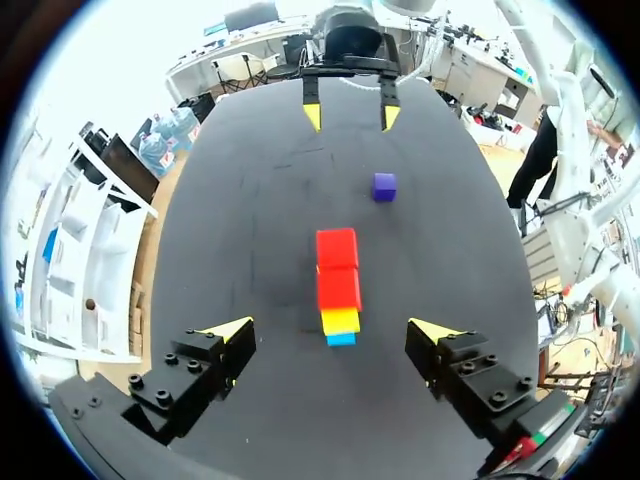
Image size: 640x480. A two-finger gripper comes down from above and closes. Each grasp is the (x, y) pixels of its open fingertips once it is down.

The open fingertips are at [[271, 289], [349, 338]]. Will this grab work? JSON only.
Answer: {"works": false, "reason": "slips"}

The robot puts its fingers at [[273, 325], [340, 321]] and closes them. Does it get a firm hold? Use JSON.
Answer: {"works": false, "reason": "finger_hits_object"}

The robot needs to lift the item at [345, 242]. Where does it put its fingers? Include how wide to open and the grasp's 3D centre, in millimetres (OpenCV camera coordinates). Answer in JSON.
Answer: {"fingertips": [[309, 279], [367, 276]], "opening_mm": 51, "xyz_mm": [8, 29, 182]}

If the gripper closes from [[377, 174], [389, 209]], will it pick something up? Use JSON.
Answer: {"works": true}

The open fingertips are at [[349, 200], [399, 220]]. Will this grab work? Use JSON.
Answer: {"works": false, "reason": "misses"}

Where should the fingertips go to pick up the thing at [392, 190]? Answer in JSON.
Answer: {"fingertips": [[366, 191], [399, 191]]}

